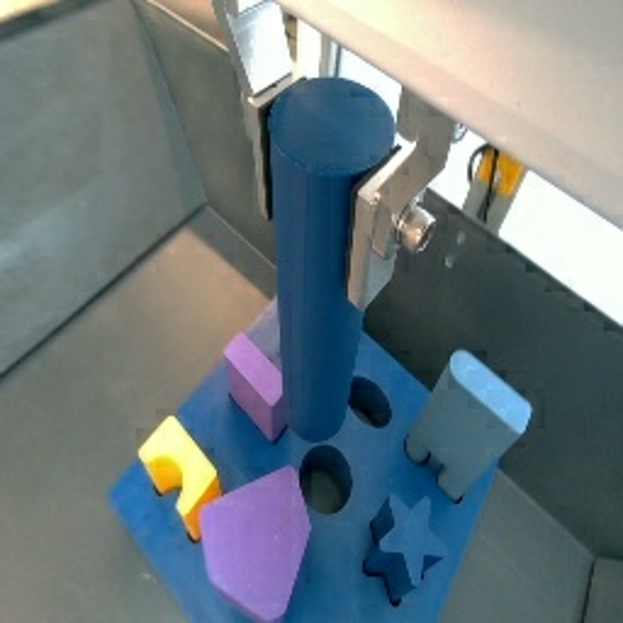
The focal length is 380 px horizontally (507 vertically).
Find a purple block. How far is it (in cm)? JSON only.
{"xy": [256, 536], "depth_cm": 18.9}
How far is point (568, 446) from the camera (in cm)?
32.4
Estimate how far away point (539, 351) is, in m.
0.312
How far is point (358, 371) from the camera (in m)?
0.353
